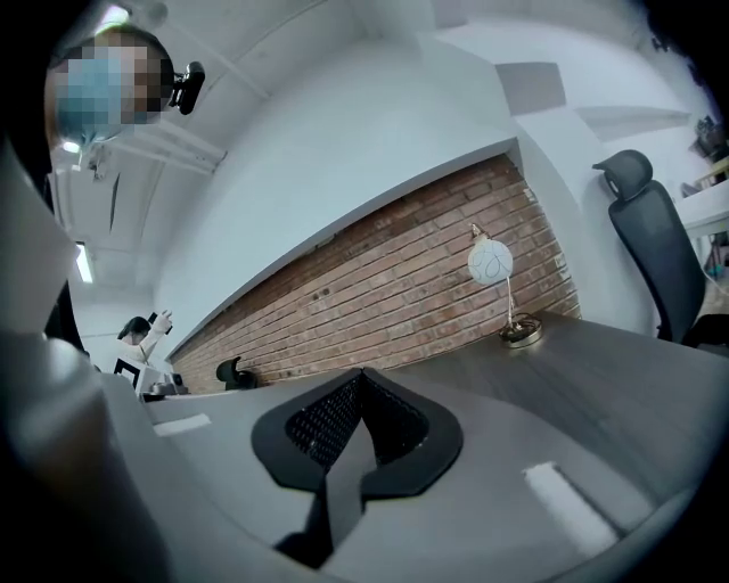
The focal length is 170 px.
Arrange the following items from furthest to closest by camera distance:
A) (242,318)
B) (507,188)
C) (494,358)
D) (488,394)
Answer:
1. (242,318)
2. (507,188)
3. (494,358)
4. (488,394)

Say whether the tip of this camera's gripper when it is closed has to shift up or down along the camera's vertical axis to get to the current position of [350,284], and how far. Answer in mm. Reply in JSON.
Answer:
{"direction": "up", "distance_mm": 60}

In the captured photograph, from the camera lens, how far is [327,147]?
0.70m

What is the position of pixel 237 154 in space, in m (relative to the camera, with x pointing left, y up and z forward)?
(1.071, 1.097, 1.019)

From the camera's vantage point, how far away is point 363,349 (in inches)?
30.19

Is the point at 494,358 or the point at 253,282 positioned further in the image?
the point at 253,282

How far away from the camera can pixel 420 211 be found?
68.4 cm

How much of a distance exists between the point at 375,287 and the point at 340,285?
6.94 inches

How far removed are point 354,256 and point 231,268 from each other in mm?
817

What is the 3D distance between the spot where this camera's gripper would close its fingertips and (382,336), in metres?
0.66

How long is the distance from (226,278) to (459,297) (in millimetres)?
1346

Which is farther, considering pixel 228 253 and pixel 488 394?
pixel 228 253

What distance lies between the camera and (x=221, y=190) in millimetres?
1058

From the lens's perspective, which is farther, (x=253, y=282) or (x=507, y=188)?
(x=253, y=282)

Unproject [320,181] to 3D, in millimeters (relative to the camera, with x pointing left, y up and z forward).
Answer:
(208, 478, 706)

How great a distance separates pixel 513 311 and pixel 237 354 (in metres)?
1.76

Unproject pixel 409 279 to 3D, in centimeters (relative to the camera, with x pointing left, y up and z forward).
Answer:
(-18.2, 2.5, 70.3)

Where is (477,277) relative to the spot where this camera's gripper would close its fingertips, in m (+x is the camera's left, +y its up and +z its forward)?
(-0.331, 0.077, 0.339)

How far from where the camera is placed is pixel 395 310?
721mm

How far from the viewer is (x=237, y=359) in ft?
3.00

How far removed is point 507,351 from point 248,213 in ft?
4.58

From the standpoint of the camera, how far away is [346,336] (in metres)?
0.80

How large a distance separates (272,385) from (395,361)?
2.851ft

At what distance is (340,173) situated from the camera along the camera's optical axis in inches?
26.43

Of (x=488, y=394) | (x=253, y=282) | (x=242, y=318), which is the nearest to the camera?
(x=488, y=394)

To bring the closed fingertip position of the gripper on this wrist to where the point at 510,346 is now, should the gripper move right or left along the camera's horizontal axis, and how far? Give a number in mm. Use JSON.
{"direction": "right", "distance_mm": 457}

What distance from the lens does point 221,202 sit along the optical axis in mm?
1037
